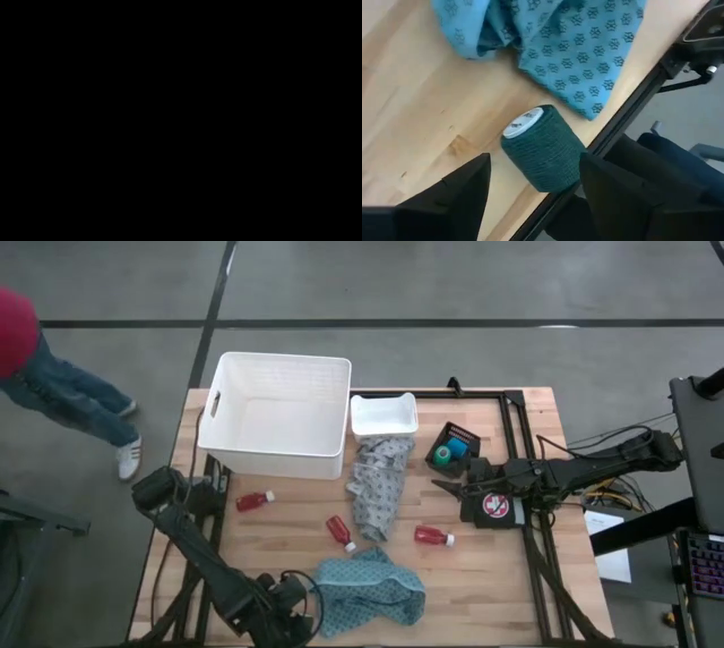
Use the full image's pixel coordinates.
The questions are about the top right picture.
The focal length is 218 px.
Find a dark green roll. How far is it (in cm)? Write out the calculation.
Location: (543, 147)
Edges: (519, 115), (572, 185)
Span in pixels = √((572 − 519)² + (185 − 115)²) = 88 px
Actual span ≈ 6.2 cm
Distance from the camera = focal length × actual span ÷ span in pixels = 218 × 6.2 ÷ 88 = 15.4 cm
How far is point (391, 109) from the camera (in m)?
0.154
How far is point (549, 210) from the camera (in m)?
0.203
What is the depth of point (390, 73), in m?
0.149
